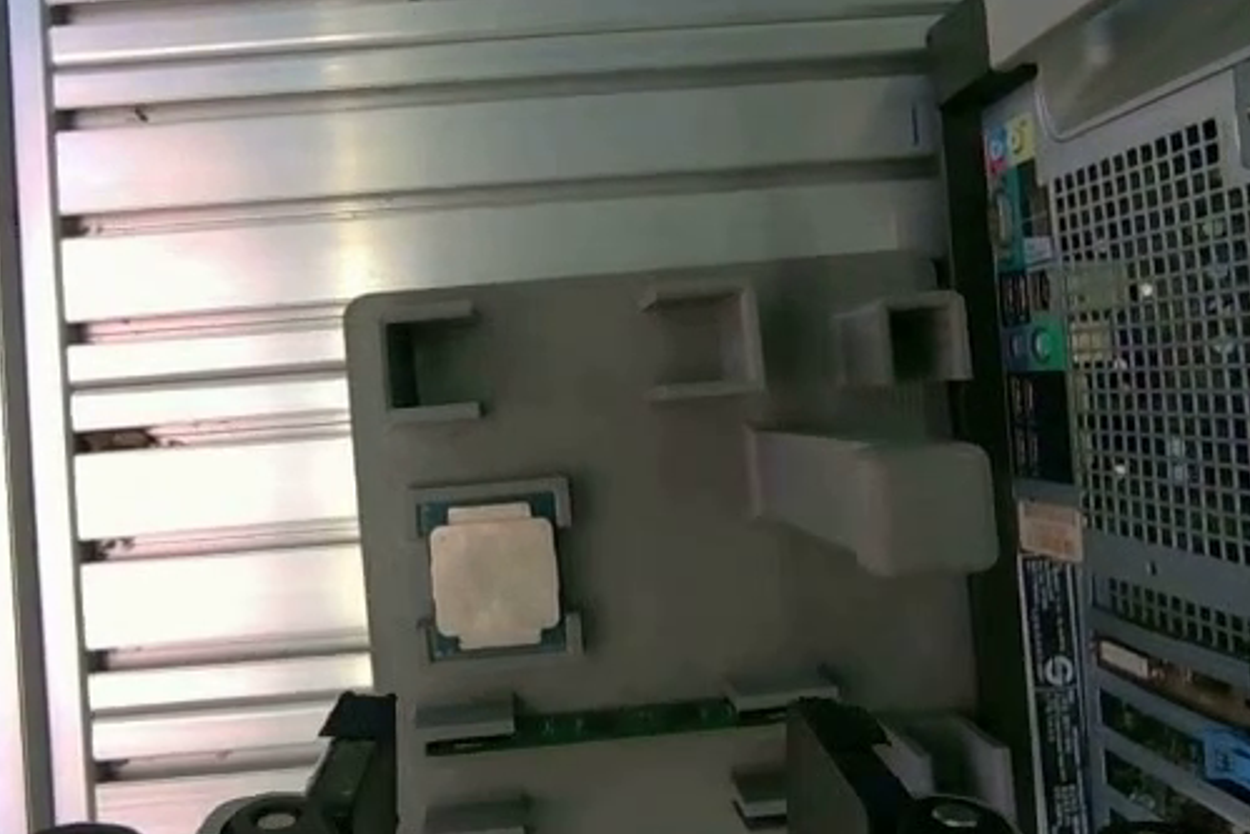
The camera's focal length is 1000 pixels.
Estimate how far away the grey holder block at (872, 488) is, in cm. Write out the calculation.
Real span ~ 2.9 cm
Endpoints: (867, 569), (876, 441)
Span in pixels = sqrt((876 - 867)**2 + (569 - 441)**2) = 128 px
Distance from the camera = focal length * real span / span in pixels = 1000 * 2.9 / 128 = 22.7 cm
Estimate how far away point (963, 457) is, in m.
0.221
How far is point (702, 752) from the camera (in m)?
0.353
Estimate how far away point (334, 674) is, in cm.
35.7
